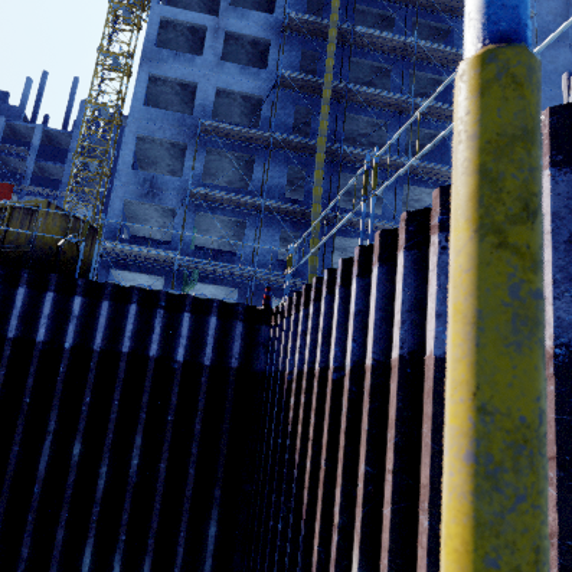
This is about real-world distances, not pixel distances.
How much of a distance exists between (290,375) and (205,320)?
2365mm

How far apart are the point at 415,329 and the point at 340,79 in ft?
93.6

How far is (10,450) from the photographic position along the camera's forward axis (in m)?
7.28

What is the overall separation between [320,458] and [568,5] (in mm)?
41569

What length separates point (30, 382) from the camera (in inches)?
297

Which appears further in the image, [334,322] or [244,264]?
[244,264]

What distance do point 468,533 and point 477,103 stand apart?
47 centimetres

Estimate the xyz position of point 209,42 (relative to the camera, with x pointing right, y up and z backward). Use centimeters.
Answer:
(-475, 1482, -2766)

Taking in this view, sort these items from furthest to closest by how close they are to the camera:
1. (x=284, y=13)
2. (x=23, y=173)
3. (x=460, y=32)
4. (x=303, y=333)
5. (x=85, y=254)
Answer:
(x=23, y=173), (x=460, y=32), (x=284, y=13), (x=85, y=254), (x=303, y=333)

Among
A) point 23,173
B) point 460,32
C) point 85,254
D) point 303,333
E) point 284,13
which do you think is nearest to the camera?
point 303,333

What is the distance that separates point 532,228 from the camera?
533mm

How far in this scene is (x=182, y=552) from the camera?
7.63m

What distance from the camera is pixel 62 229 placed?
9495 millimetres

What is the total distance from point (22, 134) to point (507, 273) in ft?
198

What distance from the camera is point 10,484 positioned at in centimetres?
718

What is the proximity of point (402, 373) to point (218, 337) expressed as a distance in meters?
5.40

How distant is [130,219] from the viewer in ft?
95.2

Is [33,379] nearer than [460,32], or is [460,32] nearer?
[33,379]

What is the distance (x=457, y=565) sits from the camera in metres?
0.47

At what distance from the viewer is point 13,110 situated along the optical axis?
51475mm

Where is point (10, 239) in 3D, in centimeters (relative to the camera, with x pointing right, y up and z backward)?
(-582, 98, -912)

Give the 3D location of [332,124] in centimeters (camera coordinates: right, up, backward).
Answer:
(265, 981, -2849)

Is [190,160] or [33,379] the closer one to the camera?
[33,379]
